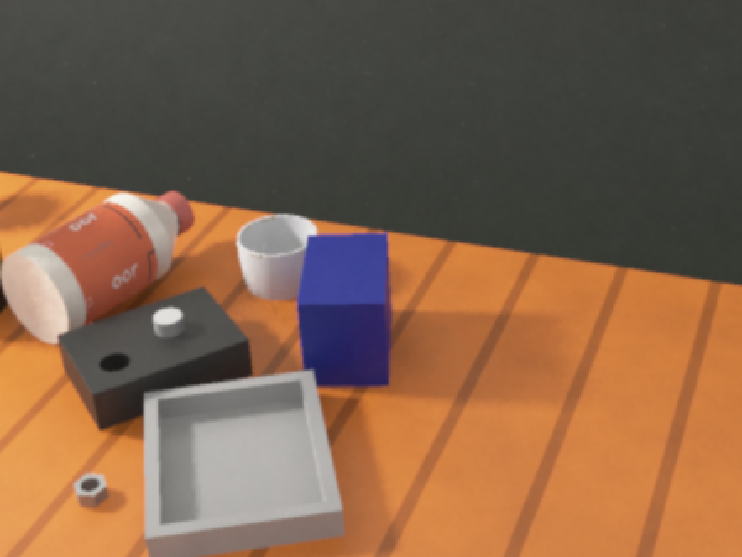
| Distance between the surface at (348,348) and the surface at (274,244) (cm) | 15.2 |
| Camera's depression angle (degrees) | 33 |
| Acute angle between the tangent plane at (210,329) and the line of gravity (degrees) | 90 |
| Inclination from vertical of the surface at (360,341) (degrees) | 0 |
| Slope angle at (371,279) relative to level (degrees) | 0 |
